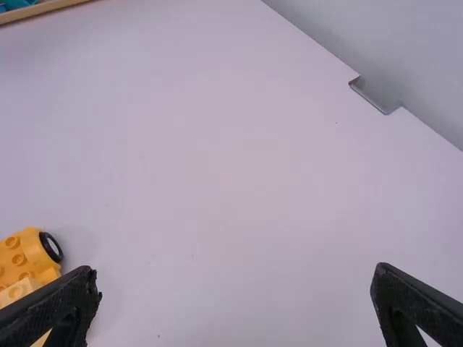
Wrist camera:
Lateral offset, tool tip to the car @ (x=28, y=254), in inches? Left by 5.8 inches
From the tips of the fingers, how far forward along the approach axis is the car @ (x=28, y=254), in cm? Approx. 8.7 centimetres
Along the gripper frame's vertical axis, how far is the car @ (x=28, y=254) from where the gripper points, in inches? Down by 2.6 inches
